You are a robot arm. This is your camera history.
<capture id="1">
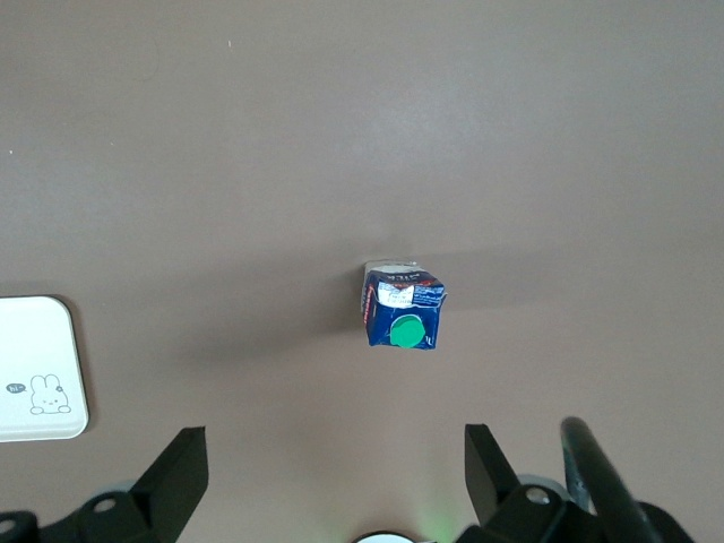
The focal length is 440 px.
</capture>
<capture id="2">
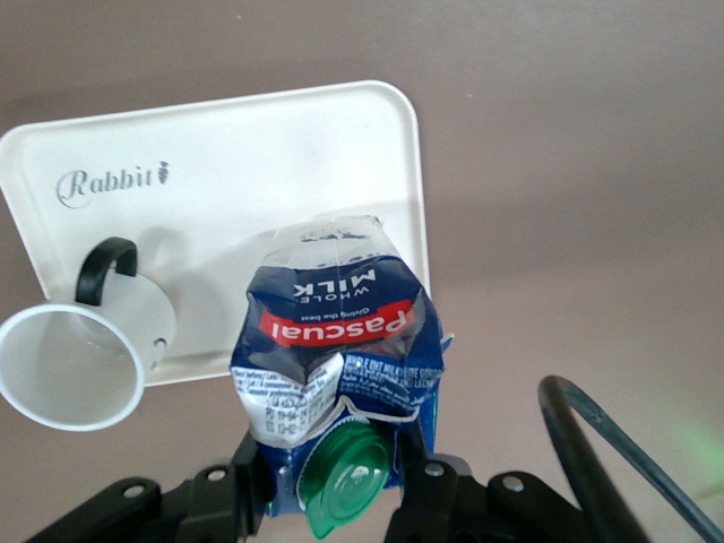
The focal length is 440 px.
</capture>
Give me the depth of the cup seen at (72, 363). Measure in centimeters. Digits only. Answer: 33
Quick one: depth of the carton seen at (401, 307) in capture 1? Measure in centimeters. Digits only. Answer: 42
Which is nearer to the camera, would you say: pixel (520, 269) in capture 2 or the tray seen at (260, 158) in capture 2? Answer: tray seen at (260, 158) in capture 2
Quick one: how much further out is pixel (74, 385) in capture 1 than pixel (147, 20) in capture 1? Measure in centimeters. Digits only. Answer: 9
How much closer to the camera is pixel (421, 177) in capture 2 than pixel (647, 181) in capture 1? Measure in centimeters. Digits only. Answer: 24
